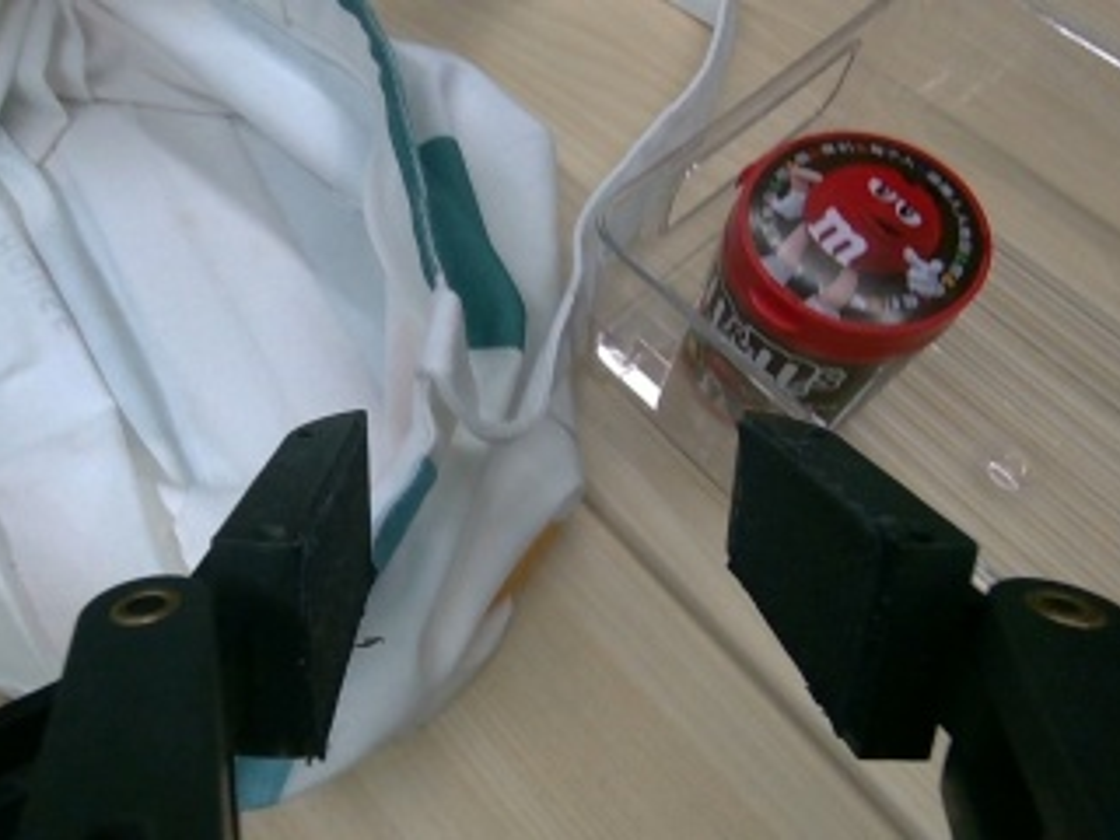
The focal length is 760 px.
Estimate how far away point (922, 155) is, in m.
0.204
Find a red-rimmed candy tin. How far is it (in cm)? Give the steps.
Pixel: (855, 257)
Opposite edges: (723, 246), (953, 319)
Size in the image = √((953 - 723)² + (319 - 246)²) = 241 px
True size ≈ 5.8 cm
Depth = focal length · true size / size in the image = 760 · 5.8 / 241 = 18.3 cm
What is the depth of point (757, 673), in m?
0.232
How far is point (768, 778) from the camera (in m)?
0.221
